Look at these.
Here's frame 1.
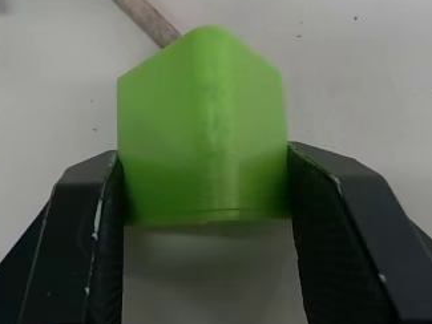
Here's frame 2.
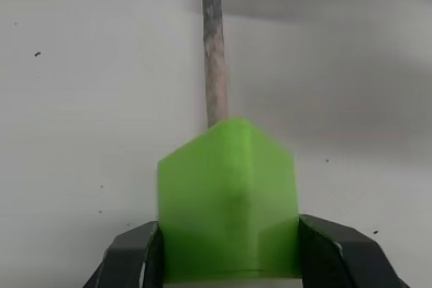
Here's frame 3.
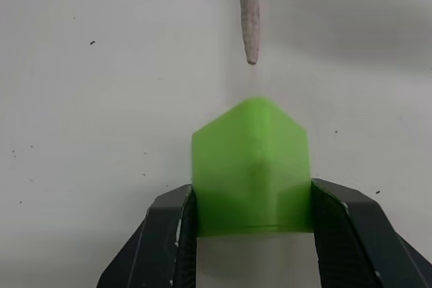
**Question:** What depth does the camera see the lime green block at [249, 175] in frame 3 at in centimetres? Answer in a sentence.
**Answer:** Measured from the camera, the lime green block at [249, 175] in frame 3 is 8 cm away.

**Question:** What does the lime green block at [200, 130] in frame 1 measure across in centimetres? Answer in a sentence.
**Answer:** Measured across, the lime green block at [200, 130] in frame 1 comes to 3 cm.

